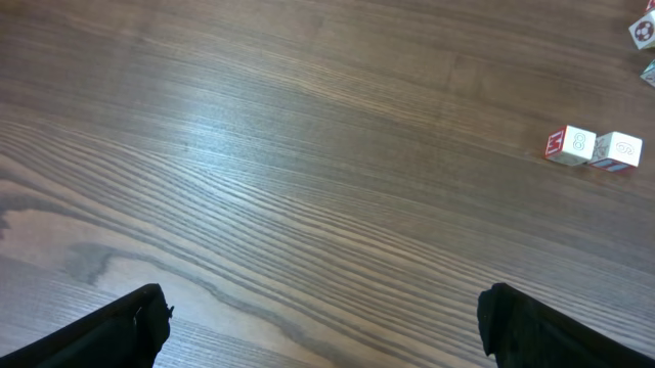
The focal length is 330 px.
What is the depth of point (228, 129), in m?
0.37
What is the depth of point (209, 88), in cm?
38.0
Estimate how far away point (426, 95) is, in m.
0.38
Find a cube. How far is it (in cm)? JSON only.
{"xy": [571, 141], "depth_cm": 33.3}
